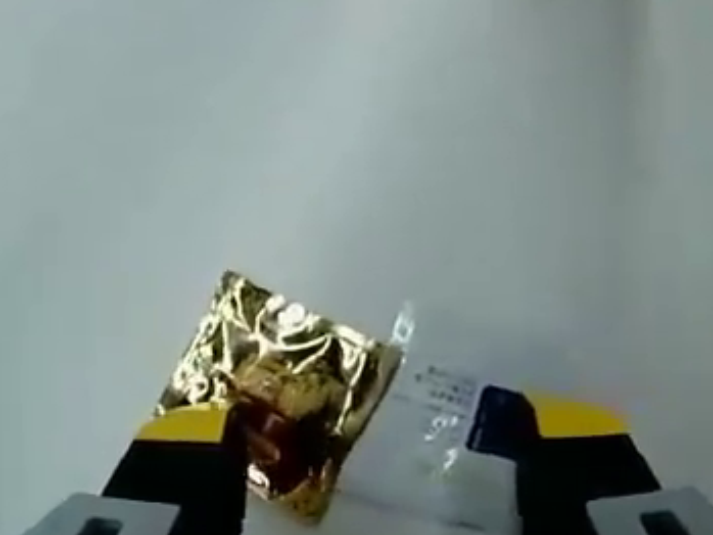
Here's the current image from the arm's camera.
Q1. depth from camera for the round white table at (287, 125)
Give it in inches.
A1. 6.2 inches

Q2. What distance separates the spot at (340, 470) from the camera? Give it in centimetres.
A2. 12.2 centimetres

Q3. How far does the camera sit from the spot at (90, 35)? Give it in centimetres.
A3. 18.7 centimetres

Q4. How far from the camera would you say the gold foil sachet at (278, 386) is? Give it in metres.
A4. 0.130 metres

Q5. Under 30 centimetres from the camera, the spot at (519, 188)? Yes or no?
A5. Yes

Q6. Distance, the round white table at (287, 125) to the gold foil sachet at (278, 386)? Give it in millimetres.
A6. 95 millimetres

